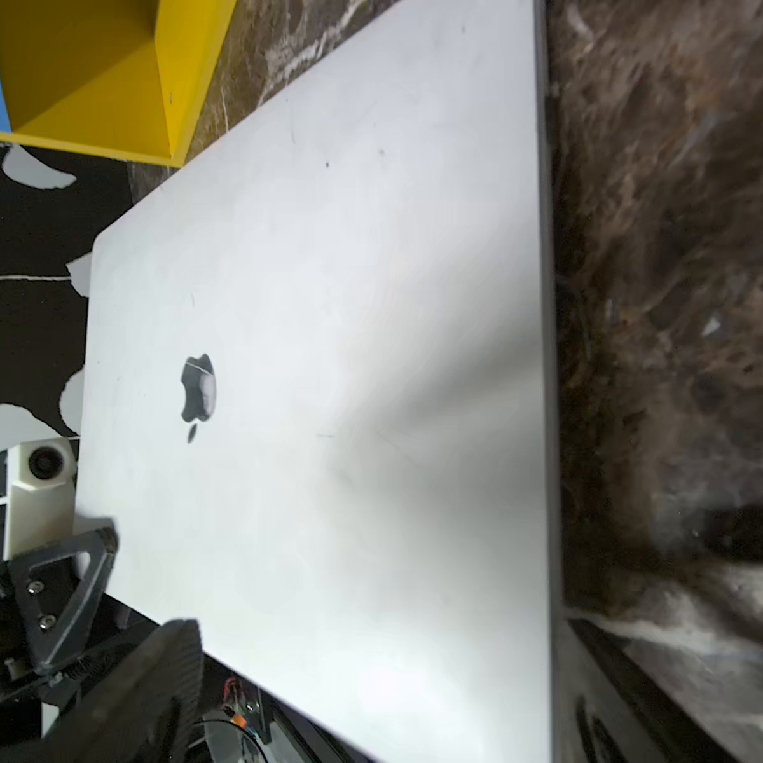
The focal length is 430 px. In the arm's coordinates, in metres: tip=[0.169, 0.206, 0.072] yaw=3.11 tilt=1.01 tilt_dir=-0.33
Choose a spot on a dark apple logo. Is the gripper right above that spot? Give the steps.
Dark apple logo: pixel (196, 372)
Spot straight below the gripper: (461, 592)
Error right in the picture ≈ -0.147 m
Error up in the picture ≈ 0.033 m
Picture right, in the arm's axes = (cos(yaw), sin(yaw)) = (cos(3.11), sin(3.11)) = (-1.000, 0.032)
Picture up, in the arm's axes = (-sin(yaw), cos(yaw)) = (-0.032, -1.000)
Move = error right × picture right + error up × picture up = -0.147 × (-1.000, 0.032) + 0.033 × (-0.032, -1.000) = (0.146, -0.038) m
New position = tip + move = (0.169, 0.206) + (0.146, -0.038) = (0.315, 0.168) m
Distance to move = √(0.146² + (-0.038)²) = 0.151 m
Lined up (within 0.02 m)? 0.151 ≥ 0.02, so no
